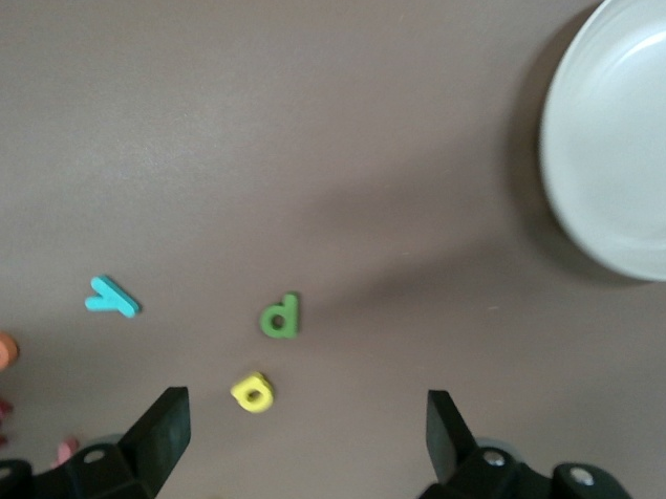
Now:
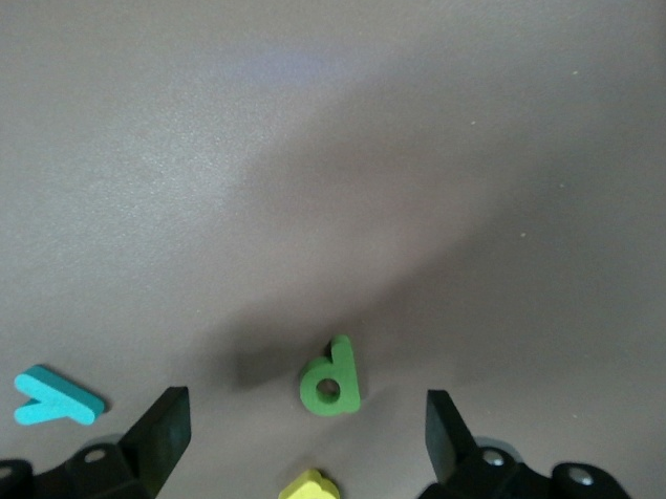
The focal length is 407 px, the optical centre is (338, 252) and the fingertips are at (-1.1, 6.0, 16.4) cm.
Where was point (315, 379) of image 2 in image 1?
[270, 313]
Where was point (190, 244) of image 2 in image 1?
[214, 220]
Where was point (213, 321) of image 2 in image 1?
[217, 268]
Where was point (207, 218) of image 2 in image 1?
[228, 207]
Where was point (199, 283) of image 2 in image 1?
[214, 244]
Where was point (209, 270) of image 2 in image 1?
[222, 238]
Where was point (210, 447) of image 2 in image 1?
[197, 346]
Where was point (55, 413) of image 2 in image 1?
[110, 305]
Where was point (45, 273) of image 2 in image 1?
[123, 219]
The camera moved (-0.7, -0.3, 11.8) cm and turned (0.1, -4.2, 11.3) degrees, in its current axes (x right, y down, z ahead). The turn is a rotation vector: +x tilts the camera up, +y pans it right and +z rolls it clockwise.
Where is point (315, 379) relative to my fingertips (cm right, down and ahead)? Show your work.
In image 1: (270, 313)
Lens distortion: small
Corrected for the turn = (270, 313) rotated by (-0.1, 4.2, -11.3) degrees = (313, 322)
Disparity in y = 322 - 379 = -57 px
Pixels from centre = 322 - 252 = 70 px
Depth = (focal length * move down - pixels from centre * move ahead) / disparity = (407 * (-0.3) - 70 * 11.8) / (-57) = (-122.1 - 826) / (-57) = -948.1 / (-57) = 16.6 cm
Right of the camera = (x - centre x) * depth / focal length = (315 - 338) * 16.6 / 407 = -0.9 cm
Down from the camera = (y - centre y) * depth / focal length = (379 - 252) * 16.6 / 407 = 5.2 cm
Offset = (right, down, depth) - fingertips = (-0.9, 5.2, 16.6) - (-1.1, 6.0, 16.4) = (0.2, -0.8, 0.2) cm
Would closing now pinch that exact spot? yes
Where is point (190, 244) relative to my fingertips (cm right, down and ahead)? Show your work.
In image 1: (214, 220)
Lens distortion: small
Corrected for the turn = (214, 220) rotated by (-0.1, 4.2, -11.3) degrees = (242, 243)
Disparity in x = 242 - 190 = 52 px
Pixels from centre = 242 - 338 = -96 px
Depth = (focal length * move right - pixels from centre * move ahead) / disparity = (407 * (-0.7) - (-96) * 11.8) / 52 = (-284.9 - (-1132.8)) / 52 = 847.9 / 52 = 16.3 cm
Right of the camera = (x - centre x) * depth / focal length = (190 - 338) * 16.3 / 407 = -5.9 cm
Down from the camera = (y - centre y) * depth / focal length = (244 - 252) * 16.3 / 407 = -0.3 cm
Offset = (right, down, depth) - fingertips = (-5.9, -0.3, 16.3) - (-1.1, 6.0, 16.4) = (-4.8, -6.3, -0.1) cm
Would closing now pinch that exact spot? no
